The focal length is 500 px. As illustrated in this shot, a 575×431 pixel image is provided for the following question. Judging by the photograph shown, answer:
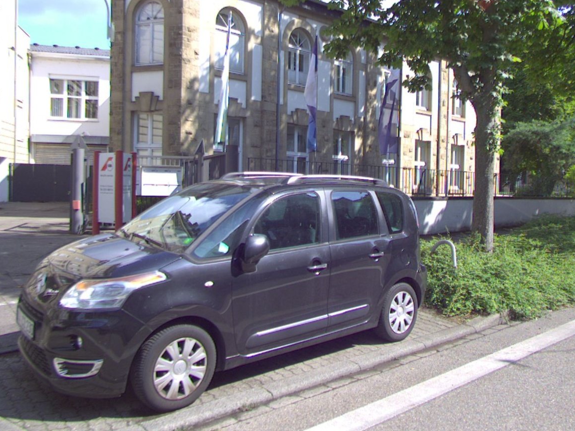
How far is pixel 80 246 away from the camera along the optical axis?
405cm

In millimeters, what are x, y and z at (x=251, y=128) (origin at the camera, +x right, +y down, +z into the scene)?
(-1244, -2885, 16967)

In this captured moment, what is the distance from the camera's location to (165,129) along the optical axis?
1539 cm

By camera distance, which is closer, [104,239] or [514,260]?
[104,239]

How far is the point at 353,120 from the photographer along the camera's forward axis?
800 inches

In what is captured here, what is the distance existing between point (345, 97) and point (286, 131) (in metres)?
3.53

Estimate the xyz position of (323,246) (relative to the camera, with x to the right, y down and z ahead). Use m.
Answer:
(0.31, 0.25, 4.26)

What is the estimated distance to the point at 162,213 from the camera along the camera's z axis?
487 cm

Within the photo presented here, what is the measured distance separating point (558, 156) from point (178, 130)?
2633 cm

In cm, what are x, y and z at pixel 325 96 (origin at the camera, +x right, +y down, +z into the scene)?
(150, -450, 1917)

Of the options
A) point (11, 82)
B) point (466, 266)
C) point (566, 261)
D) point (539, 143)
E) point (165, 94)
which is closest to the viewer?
point (466, 266)

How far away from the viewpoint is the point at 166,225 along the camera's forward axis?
15.9ft

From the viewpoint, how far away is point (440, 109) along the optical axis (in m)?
24.2

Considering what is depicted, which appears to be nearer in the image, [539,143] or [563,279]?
[563,279]

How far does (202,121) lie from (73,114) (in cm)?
1904

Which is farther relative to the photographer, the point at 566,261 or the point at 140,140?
the point at 140,140

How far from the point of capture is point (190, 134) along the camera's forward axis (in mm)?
15363

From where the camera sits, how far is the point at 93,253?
3737 millimetres

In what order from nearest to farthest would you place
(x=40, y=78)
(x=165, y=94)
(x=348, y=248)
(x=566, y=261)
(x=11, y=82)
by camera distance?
(x=348, y=248) < (x=566, y=261) < (x=165, y=94) < (x=11, y=82) < (x=40, y=78)

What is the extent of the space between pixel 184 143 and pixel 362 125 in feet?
27.6

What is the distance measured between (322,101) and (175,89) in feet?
20.6

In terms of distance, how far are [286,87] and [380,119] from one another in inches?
204

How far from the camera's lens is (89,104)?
34818mm
